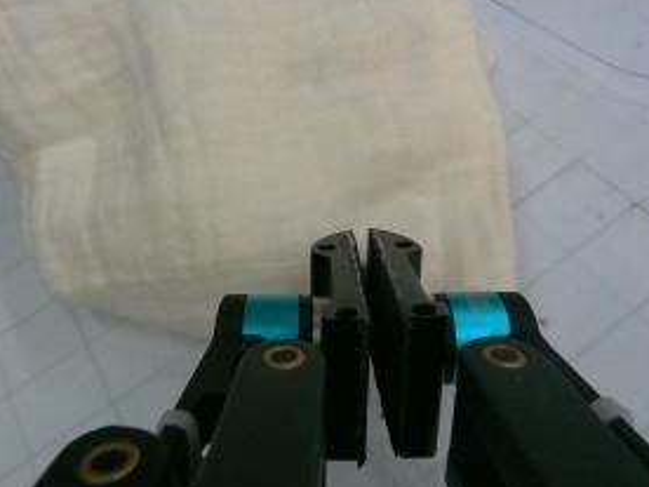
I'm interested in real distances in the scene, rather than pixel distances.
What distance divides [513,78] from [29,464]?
179 millimetres

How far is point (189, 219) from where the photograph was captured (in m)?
0.113

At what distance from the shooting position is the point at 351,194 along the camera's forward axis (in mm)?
118

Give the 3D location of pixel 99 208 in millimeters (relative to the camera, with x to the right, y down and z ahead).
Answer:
(-53, -8, 119)

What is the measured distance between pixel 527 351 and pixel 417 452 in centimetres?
2.5

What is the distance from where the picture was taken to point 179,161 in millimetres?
113

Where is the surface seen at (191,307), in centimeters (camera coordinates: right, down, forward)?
(-3.1, 1.5, 11.9)

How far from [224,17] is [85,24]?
3.3 cm

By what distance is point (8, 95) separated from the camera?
12.2 centimetres

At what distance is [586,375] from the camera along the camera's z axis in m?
0.119

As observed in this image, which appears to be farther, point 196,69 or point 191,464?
point 196,69

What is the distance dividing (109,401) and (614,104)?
0.549 ft

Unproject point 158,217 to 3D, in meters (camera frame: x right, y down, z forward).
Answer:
(-0.037, -0.006, 0.114)

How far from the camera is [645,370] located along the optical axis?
118 millimetres

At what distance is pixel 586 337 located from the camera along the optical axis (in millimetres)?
123

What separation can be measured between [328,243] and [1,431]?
0.341ft

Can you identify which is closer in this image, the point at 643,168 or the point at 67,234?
the point at 67,234

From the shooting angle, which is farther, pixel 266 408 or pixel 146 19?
pixel 146 19

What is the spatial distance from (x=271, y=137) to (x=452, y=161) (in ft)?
0.138

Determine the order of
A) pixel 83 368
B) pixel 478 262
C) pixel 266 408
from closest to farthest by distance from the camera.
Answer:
pixel 266 408 < pixel 478 262 < pixel 83 368

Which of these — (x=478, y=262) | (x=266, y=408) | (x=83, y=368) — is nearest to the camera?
(x=266, y=408)

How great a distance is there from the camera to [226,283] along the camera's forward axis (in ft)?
0.384

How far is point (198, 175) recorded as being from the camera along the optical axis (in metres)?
0.113
